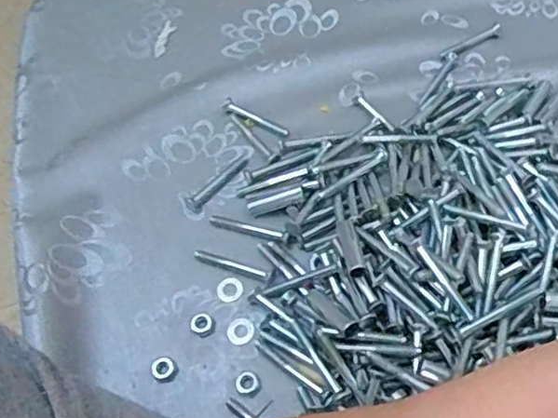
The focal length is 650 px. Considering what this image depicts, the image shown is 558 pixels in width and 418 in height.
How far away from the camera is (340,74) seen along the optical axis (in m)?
0.505

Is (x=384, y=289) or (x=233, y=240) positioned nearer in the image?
(x=384, y=289)

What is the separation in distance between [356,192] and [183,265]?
0.412 ft

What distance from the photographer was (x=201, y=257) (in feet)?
1.411

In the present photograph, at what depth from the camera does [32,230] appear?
1.432 ft

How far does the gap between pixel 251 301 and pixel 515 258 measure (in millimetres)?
163

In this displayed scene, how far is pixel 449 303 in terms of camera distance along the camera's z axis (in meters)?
0.375

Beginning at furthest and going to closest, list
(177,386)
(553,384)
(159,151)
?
(159,151) > (177,386) > (553,384)

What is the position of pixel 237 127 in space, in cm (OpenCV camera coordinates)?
(-3.1, -6.1, 48.6)

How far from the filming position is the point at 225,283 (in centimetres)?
42.0

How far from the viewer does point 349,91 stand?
49.4 cm

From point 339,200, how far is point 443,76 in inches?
5.51

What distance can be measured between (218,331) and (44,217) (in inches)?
5.65

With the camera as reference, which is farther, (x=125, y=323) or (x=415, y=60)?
(x=415, y=60)

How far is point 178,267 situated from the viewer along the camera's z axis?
0.429 m

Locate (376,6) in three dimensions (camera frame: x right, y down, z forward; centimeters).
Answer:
(8.4, -17.4, 55.0)

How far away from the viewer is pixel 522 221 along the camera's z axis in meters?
0.398

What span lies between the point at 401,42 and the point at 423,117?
0.095m

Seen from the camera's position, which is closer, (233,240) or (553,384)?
(553,384)

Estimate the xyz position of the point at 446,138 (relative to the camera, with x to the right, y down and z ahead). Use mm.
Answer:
(118, -50, 453)

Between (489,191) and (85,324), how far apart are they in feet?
0.879

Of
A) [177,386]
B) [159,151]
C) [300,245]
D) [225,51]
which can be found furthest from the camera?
[225,51]

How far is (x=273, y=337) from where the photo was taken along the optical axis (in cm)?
39.6
